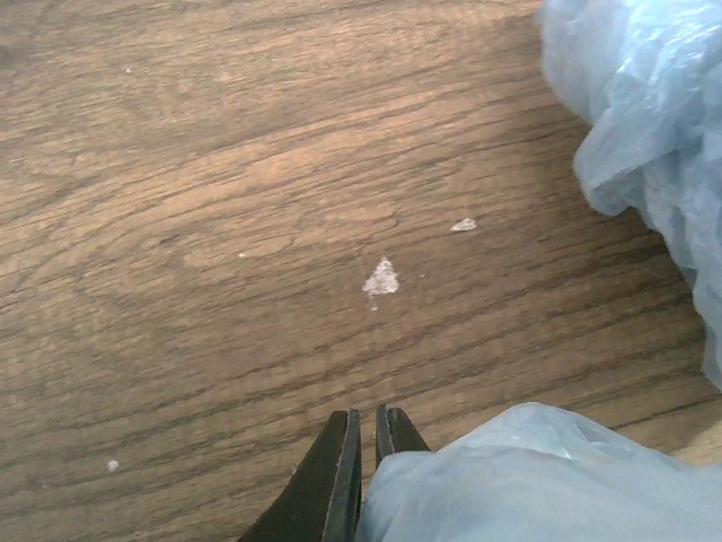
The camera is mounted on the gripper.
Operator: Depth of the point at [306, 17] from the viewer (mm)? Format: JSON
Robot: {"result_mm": 224}
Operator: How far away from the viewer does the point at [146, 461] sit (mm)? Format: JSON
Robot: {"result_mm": 161}
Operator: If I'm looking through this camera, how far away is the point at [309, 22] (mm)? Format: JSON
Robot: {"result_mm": 223}
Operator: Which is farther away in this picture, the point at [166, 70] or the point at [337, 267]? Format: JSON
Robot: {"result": "point at [166, 70]"}
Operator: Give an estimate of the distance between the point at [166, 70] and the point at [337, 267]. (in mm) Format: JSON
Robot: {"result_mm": 134}
